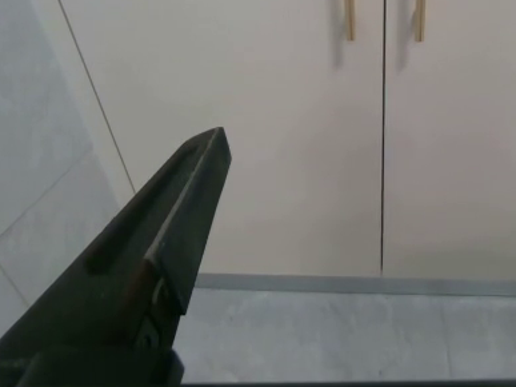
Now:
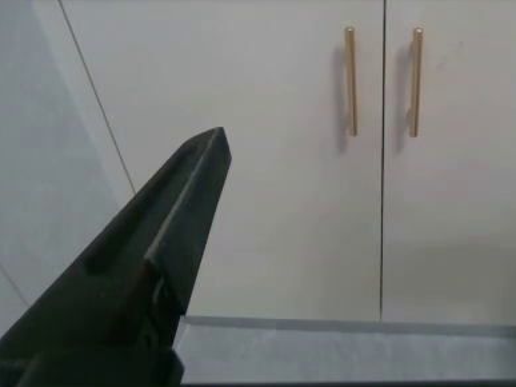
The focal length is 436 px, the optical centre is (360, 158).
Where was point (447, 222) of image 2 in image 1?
[456, 155]
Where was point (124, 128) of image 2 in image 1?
[94, 40]
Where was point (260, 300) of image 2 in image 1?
[250, 253]
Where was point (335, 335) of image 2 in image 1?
[332, 297]
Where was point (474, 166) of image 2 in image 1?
[486, 84]
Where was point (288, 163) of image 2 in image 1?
[278, 82]
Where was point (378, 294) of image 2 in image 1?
[378, 244]
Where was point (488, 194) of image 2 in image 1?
[502, 120]
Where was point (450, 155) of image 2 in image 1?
[459, 71]
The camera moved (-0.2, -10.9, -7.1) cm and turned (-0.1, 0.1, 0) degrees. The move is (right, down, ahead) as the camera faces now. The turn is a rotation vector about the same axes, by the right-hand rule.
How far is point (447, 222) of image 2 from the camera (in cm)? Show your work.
Match in image 1: (456, 155)
Lens distortion: small
Corrected for the turn = (456, 155) rotated by (0.1, -0.1, 0) degrees = (455, 154)
Shift in y = 154 - 222 = -68 px
Pixels from centre = 154 - 158 = -4 px
Depth = (focal length · move down - pixels from centre · move ahead) / shift = (436 · (-10.9) - (-4) · (-7.1)) / (-68) = (-4752.4 - 28.4) / (-68) = -4780.8 / (-68) = 70.3 cm
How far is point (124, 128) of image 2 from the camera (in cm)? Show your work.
Match in image 1: (94, 40)
Lens distortion: small
Corrected for the turn = (94, 40) rotated by (0.1, -0.1, 0) degrees = (93, 39)
Shift in y = 39 - 128 = -89 px
Pixels from centre = 39 - 158 = -119 px
Depth = (focal length · move down - pixels from centre · move ahead) / shift = (436 · (-10.9) - (-119) · (-7.1)) / (-89) = (-4752.4 - 844.9) / (-89) = -5597.3 / (-89) = 62.9 cm
